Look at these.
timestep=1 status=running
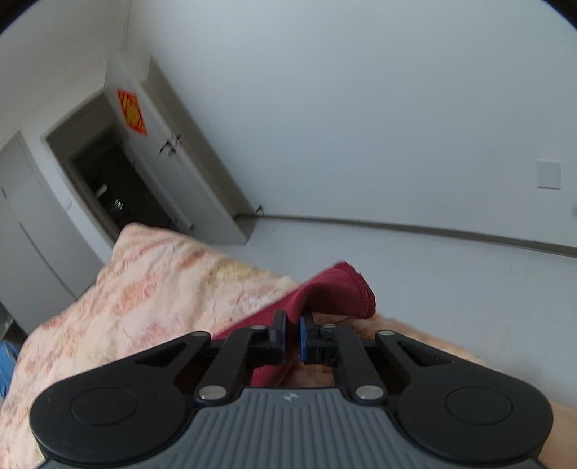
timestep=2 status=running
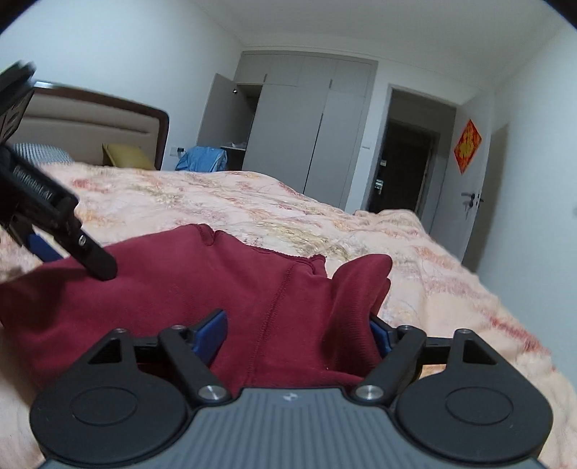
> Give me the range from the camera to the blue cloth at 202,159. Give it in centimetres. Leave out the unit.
265
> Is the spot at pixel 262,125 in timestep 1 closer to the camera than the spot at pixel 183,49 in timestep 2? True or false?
True
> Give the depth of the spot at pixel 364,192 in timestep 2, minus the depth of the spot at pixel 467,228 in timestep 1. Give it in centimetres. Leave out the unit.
173
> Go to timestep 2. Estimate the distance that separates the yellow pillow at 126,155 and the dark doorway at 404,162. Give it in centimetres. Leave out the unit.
400
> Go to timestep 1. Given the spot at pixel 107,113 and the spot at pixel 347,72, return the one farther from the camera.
spot at pixel 107,113
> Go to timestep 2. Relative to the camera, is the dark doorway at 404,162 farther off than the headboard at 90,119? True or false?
True
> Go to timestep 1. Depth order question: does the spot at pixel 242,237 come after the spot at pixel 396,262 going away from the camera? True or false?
True
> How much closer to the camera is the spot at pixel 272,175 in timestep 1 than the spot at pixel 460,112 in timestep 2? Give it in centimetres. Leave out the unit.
32
